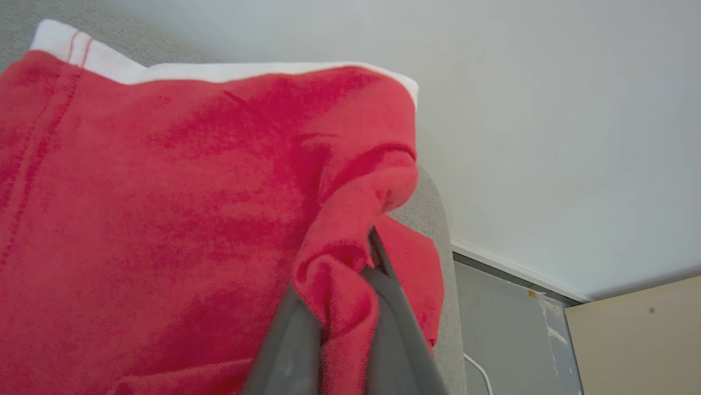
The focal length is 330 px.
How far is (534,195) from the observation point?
518mm

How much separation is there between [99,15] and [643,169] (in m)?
0.637

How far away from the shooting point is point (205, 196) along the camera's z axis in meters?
0.161

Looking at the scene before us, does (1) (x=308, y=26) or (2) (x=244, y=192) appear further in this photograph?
(1) (x=308, y=26)

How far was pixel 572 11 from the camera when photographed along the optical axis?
32.3 cm

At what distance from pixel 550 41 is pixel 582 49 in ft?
0.119

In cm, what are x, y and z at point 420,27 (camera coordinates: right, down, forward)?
(7.3, -17.8, 35.4)

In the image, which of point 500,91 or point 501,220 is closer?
point 500,91

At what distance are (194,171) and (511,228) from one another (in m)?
0.581

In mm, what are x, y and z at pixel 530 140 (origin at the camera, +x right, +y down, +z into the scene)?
(241, -76, 441)

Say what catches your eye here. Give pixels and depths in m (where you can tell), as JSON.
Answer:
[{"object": "white cable", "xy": [487, 379]}, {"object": "beige panel", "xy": [683, 353]}, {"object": "garment", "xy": [149, 220], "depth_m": 0.155}, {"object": "grey floor", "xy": [509, 347]}]

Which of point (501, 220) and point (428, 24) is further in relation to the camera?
point (501, 220)

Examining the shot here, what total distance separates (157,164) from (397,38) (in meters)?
0.293

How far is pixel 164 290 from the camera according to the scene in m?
0.140

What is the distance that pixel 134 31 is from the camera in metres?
0.247

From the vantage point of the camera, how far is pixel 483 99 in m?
0.406

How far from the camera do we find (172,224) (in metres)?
0.155

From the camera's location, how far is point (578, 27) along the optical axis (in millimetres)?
332
